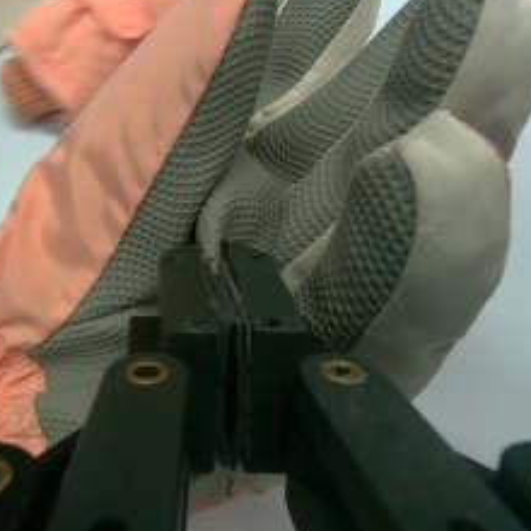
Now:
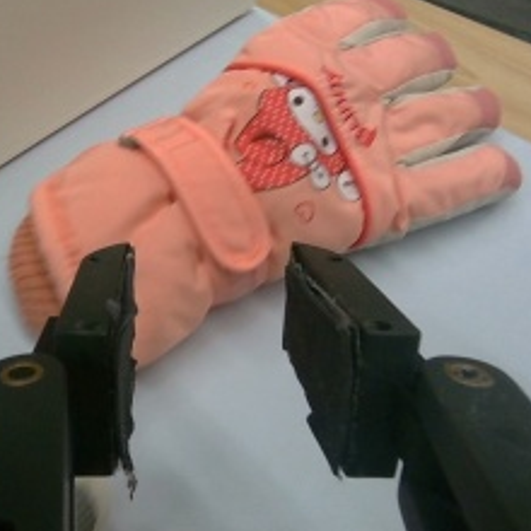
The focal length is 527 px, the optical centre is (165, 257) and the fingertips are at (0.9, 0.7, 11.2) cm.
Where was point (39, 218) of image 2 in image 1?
[12, 38]
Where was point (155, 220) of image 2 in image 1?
[78, 25]
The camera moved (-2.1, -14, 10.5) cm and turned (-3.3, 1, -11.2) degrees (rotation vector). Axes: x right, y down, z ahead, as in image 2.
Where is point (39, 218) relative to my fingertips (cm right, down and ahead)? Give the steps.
In image 1: (12, 38)
Lens distortion: small
With the camera's turn undone = (12, 38) rotated by (3.3, -1, 11.2) degrees = (48, -27)
Parallax in y = -27 − 218 = -245 px
Pixels from centre = -27 − 257 = -284 px
Depth = (focal length × move down − pixels from centre × move ahead) / parallax = (527 × (-14) − (-284) × 10.5) / (-245) = (-7378 − (-2982)) / (-245) = -4396 / (-245) = 17.9 cm
Right of the camera = (x − centre x) × depth / focal length = (39 − 165) × 17.9 / 527 = -4.3 cm
Down from the camera = (y − centre y) × depth / focal length = (218 − 257) × 17.9 / 527 = -1.3 cm
From the fingertips = (right, down, depth) − fingertips = (-4.3, -1.3, 17.9) − (0.9, 0.7, 11.2) = (-5.2, -2.0, 6.7) cm
Would the fingertips close on that exact spot? no
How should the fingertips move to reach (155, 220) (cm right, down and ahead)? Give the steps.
In image 1: (78, 25)
Lens distortion: small
With the camera's turn undone = (78, 25) rotated by (3.3, -1, 11.2) degrees = (117, -27)
Parallax in y = -27 − 220 = -247 px
Pixels from centre = -27 − 257 = -284 px
Depth = (focal length × move down − pixels from centre × move ahead) / parallax = (527 × (-14) − (-284) × 10.5) / (-247) = (-7378 − (-2982)) / (-247) = -4396 / (-247) = 17.8 cm
Right of the camera = (x − centre x) × depth / focal length = (155 − 165) × 17.8 / 527 = -0.3 cm
Down from the camera = (y − centre y) × depth / focal length = (220 − 257) × 17.8 / 527 = -1.2 cm
From the fingertips = (right, down, depth) − fingertips = (-0.3, -1.2, 17.8) − (0.9, 0.7, 11.2) = (-1.2, -1.9, 6.6) cm
Would the fingertips close on that exact spot? no
